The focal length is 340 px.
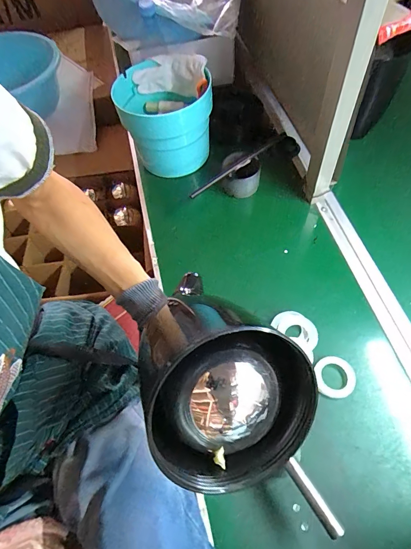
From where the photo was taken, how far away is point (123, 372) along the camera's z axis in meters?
0.48

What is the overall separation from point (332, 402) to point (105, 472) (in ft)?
1.03

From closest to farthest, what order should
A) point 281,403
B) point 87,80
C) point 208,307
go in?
point 281,403 → point 208,307 → point 87,80

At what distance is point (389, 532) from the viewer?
0.41 metres

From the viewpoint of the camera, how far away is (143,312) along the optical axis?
42.7 centimetres

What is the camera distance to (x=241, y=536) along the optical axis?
1.390ft

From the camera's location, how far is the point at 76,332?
1.594 ft

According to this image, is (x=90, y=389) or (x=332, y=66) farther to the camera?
(x=332, y=66)

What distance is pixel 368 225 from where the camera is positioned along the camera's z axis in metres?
0.92

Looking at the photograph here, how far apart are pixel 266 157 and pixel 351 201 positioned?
1.156 feet

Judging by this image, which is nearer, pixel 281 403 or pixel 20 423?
pixel 281 403

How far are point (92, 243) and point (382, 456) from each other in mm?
467

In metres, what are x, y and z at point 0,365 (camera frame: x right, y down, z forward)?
(-0.186, 0.082, 0.308)

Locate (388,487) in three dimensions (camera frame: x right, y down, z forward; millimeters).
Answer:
(232, 270, 431)

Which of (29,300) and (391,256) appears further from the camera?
(391,256)

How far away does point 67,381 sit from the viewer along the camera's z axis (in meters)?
0.42

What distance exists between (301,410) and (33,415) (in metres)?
0.30

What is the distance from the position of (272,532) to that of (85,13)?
157.7 centimetres

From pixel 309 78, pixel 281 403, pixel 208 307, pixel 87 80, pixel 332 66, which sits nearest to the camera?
pixel 281 403

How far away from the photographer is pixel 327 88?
0.90m

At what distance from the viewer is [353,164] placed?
2.808 ft

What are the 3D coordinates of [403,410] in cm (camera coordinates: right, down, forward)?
(38.5, 26.5, 66.0)

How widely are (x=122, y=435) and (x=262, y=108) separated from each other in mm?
727
